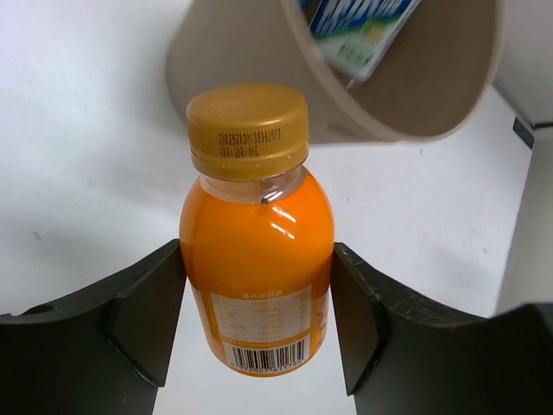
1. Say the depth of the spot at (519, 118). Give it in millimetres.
It's about 753 millimetres away.
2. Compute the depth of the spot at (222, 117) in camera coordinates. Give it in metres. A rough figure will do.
0.10 metres, roughly.
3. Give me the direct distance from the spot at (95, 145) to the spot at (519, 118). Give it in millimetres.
Somewhere around 858 millimetres.
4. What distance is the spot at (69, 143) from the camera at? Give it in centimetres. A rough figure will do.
32 centimetres or so.
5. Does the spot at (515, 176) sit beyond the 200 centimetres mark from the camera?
No.
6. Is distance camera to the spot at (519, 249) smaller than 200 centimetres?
Yes.
